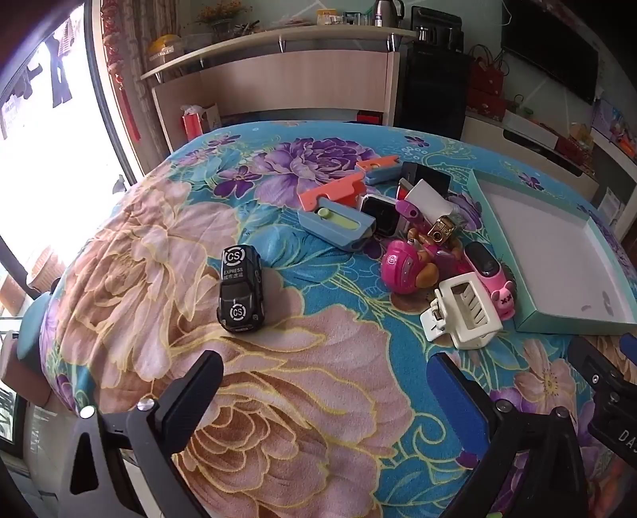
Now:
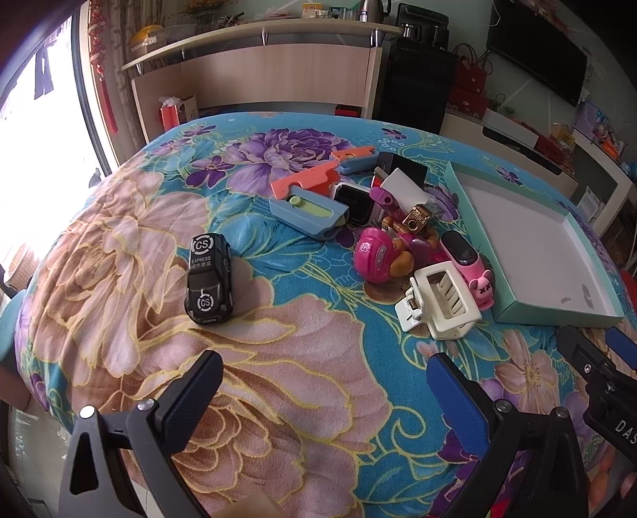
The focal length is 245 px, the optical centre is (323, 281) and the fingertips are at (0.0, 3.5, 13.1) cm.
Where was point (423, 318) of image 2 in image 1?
[447, 328]
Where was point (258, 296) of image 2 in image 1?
[289, 306]
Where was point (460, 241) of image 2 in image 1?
[483, 253]
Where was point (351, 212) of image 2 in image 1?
[378, 224]
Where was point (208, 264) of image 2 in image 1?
[240, 275]
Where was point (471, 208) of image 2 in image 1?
[493, 217]
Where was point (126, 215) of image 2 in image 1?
[155, 224]
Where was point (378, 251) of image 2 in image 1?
[404, 263]
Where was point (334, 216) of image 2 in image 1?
[361, 228]
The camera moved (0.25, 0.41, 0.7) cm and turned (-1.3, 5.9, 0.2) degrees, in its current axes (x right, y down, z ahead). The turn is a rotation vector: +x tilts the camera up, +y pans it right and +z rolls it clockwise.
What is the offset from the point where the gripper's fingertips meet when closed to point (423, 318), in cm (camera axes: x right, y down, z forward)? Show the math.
In image 1: (447, 328)
Lens distortion: too large to triangulate
Depth ≈ 14.9 cm
Right of the camera ≈ 6.6 cm
Down from the camera ≈ 2.4 cm
From the fingertips = (right, down, depth) − fingertips = (6.6, 2.4, 14.9) − (0.0, 3.5, 13.1) = (6.6, -1.1, 1.8) cm
Is that point where the fingertips would close? no
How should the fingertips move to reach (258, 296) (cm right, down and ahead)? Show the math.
In image 1: (289, 306)
Lens distortion: small
Without the rotation = (289, 306) rotated by (1.3, -5.9, -0.2) degrees = (263, 301)
Disparity in x = 263 − 258 = 5 px, too small to triangulate
Depth ≈ 17.0 cm
Right of the camera = (x − centre x) × depth ÷ focal length = (258 − 323) × 17.0 ÷ 245 = -4.5 cm
Down from the camera = (y − centre y) × depth ÷ focal length = (296 − 281) × 17.0 ÷ 245 = 1.0 cm
From the fingertips = (right, down, depth) − fingertips = (-4.5, 1.0, 17.0) − (0.0, 3.5, 13.1) = (-4.5, -2.5, 3.9) cm
Is that point where the fingertips would close? no
